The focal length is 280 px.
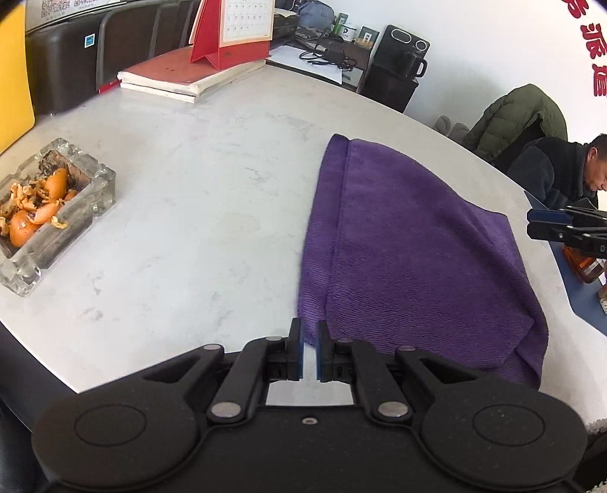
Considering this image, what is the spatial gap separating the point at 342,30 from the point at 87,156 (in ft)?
6.070

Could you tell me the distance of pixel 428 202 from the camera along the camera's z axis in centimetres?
34.6

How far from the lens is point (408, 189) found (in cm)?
35.6

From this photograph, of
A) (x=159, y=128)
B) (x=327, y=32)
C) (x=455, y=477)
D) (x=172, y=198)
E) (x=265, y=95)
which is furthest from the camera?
(x=327, y=32)

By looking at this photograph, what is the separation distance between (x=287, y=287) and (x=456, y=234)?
0.231 metres

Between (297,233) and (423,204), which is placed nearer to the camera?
(297,233)

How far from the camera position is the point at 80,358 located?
0.143m

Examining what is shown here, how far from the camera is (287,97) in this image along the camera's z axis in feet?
1.507

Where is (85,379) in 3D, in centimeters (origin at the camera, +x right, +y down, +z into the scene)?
(-15.5, 8.3, 13.6)

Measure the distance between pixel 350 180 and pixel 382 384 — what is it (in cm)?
29.2

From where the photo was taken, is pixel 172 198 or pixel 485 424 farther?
pixel 172 198

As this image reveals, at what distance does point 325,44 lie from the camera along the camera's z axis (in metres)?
1.072

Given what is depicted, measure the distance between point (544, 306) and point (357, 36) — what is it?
73.86 inches

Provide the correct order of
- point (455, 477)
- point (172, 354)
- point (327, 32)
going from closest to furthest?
point (455, 477) → point (172, 354) → point (327, 32)

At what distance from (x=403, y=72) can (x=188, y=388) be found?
77.47 inches

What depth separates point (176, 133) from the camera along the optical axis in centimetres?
31.4

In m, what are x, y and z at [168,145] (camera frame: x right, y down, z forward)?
(-0.172, -0.139, 0.296)

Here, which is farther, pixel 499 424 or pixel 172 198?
pixel 172 198

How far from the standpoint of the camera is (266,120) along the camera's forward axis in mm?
385

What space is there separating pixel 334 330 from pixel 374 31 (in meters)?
1.896

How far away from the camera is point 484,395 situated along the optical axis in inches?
2.28

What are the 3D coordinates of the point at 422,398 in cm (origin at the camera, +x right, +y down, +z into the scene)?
(3.2, 4.0, 6.9)

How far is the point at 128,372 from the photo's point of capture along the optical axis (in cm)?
15.2
